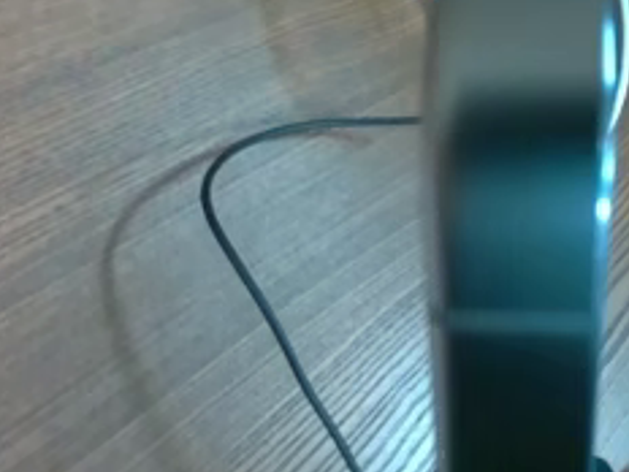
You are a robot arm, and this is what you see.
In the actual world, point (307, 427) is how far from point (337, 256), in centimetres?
8.6 centimetres.

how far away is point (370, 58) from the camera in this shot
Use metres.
0.497 metres.

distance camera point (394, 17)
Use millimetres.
514 millimetres.

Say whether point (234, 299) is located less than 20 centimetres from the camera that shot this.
No.

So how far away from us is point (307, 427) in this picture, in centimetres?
43.8 centimetres.

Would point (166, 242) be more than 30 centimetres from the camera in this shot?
Yes.

